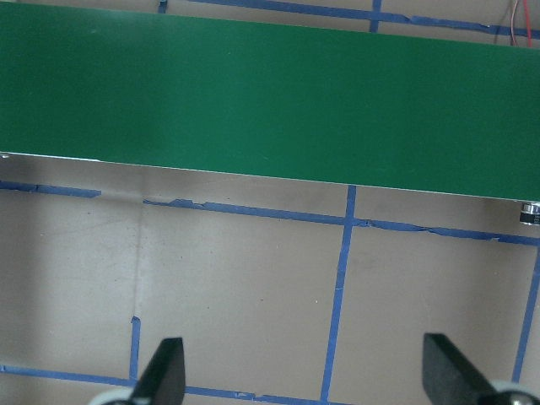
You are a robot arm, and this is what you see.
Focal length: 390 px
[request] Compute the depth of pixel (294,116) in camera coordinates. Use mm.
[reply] Roughly 388 millimeters.
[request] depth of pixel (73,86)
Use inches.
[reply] Roughly 15.2 inches.
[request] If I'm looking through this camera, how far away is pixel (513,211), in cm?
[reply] Roughly 46.8 centimeters.
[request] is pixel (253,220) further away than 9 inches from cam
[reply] Yes.
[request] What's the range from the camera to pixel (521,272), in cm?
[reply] Roughly 47.6 centimeters.
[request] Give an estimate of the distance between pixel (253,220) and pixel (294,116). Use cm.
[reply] Roughly 14.3 centimeters.
